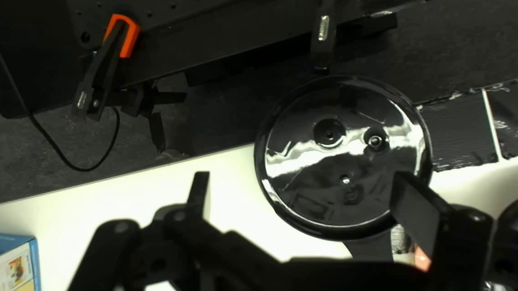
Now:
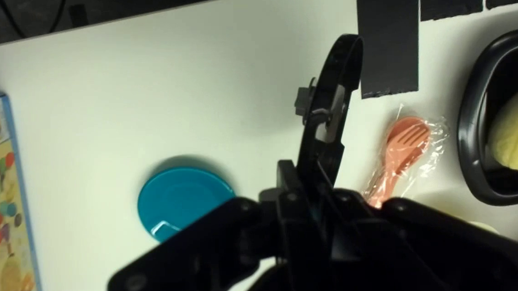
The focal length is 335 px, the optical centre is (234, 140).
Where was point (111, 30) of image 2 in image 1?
[114, 186]
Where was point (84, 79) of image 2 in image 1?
[92, 227]
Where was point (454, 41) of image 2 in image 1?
[468, 195]
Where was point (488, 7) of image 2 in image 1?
[505, 157]
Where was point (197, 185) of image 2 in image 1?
out of view
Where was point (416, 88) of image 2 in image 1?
hidden
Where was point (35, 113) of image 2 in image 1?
[54, 256]
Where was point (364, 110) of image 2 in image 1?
hidden
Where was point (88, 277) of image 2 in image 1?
out of view
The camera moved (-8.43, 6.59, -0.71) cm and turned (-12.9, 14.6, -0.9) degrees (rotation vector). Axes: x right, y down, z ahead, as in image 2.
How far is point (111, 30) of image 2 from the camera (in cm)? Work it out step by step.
In image 1: (114, 186)
Lens distortion: small
Corrected for the turn = (114, 186) rotated by (12.9, -14.6, 0.9) degrees = (6, 108)
Parallax in x = 6 - 111 = -105 px
Pixels from centre = 6 - 234 = -228 px
Depth = (focal length * move right - pixels from centre * move ahead) / parallax = (335 * (-8.43) - (-228) * (-0.71)) / (-105) = (-2824.05 - 161.88) / (-105) = -2985.93 / (-105) = 28.4 cm
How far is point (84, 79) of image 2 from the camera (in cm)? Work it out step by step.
In image 1: (92, 227)
Lens distortion: small
Corrected for the turn = (92, 227) rotated by (12.9, -14.6, 0.9) degrees = (-17, 153)
Parallax in x = -17 - 84 = -101 px
Pixels from centre = -17 - 234 = -251 px
Depth = (focal length * move right - pixels from centre * move ahead) / parallax = (335 * (-8.43) - (-251) * (-0.71)) / (-101) = (-2824.05 - 178.21) / (-101) = -3002.26 / (-101) = 29.7 cm
